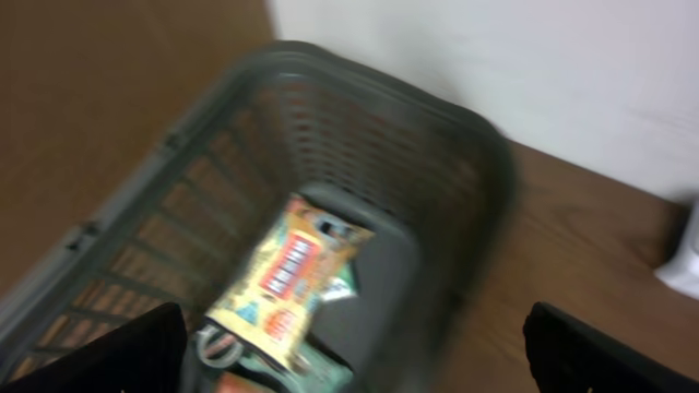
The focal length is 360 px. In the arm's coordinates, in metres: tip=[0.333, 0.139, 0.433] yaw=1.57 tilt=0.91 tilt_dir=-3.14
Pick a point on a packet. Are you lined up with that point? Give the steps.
Packet: pixel (263, 310)
Going straight down, the gripper lands at: (353, 360)
Gap right in the image ≈ -0.114 m
Gap up in the image ≈ 0.056 m
Image right, in the arm's axes = (cos(yaw), sin(yaw)) = (cos(1.57), sin(1.57)) = (0.001, 1.000)
Image up, in the arm's axes = (-sin(yaw), cos(yaw)) = (-1.000, 0.001)
Move = gap right * image right + gap up * image up = -0.114 * (0.001, 1.000) + 0.056 * (-1.000, 0.001) = (-0.056, -0.114) m
Target = tip + move = (0.333, 0.139) + (-0.056, -0.114) = (0.277, 0.025) m
Length of the move = sqrt((-0.056)^2 + (-0.114)^2) = 0.127 m
Lined up (within 0.02 m)? 0.127 >= 0.02, so no
